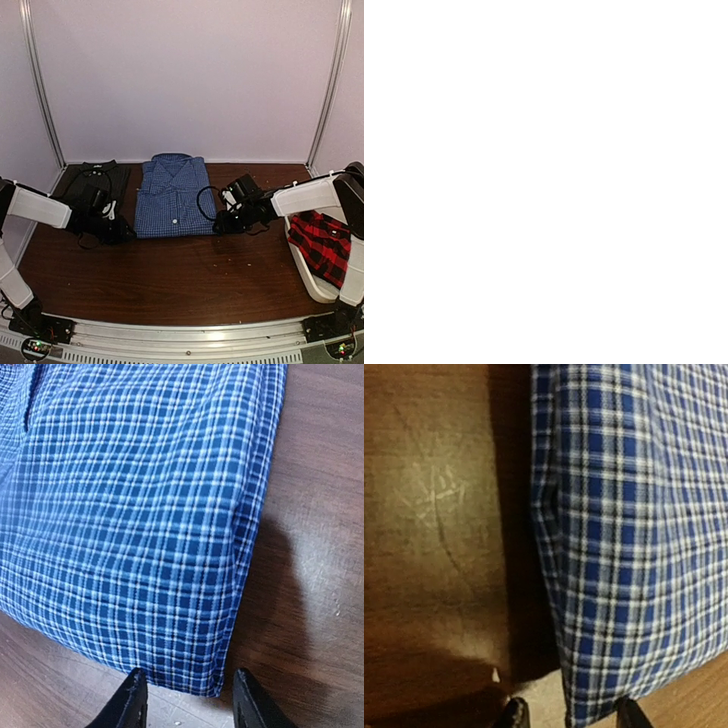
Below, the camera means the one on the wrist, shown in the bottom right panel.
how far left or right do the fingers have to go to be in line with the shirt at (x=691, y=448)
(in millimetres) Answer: 34 mm to the right, roughly.
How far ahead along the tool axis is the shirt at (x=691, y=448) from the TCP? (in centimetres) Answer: 3.8 cm in the pointing direction.
